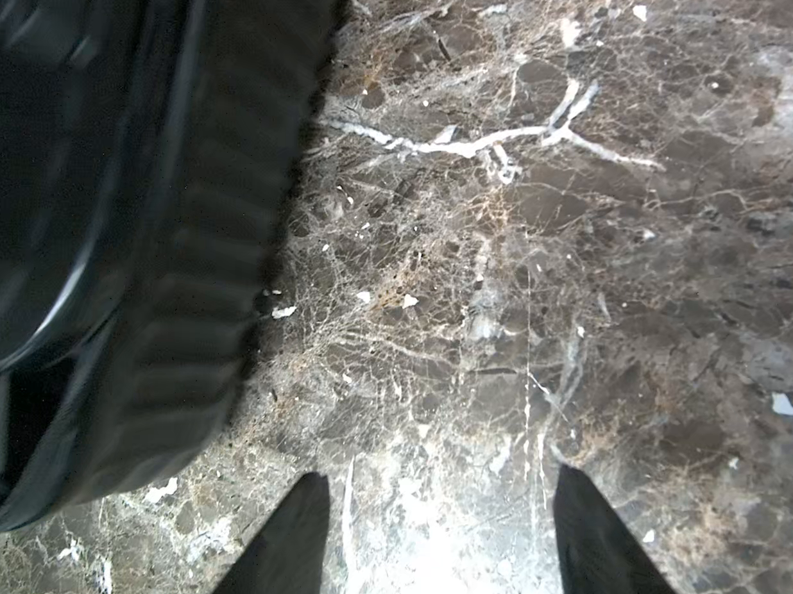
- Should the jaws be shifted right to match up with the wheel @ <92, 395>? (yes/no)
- No
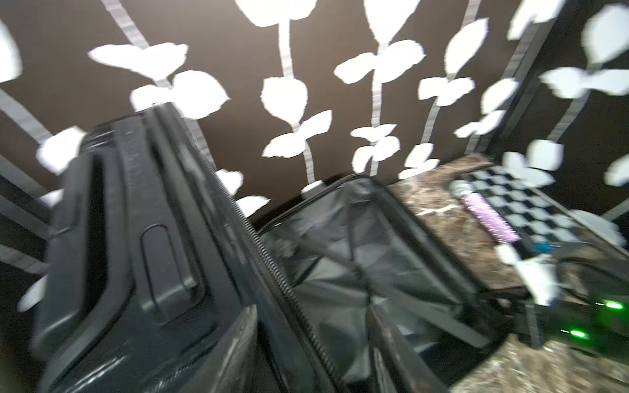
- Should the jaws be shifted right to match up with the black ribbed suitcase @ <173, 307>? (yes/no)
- No
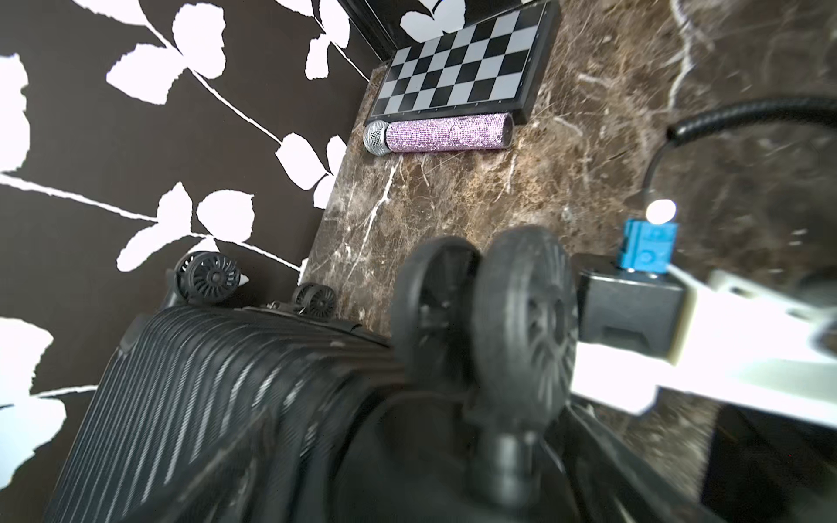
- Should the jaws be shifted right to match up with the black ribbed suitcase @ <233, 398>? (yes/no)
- No
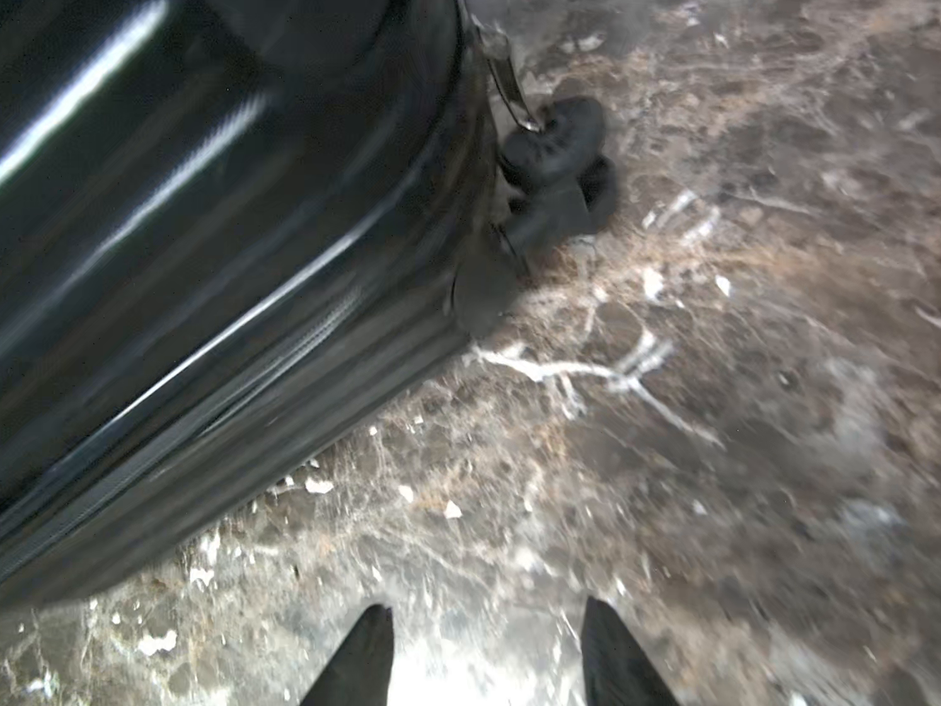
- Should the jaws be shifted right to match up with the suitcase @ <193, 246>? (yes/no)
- No
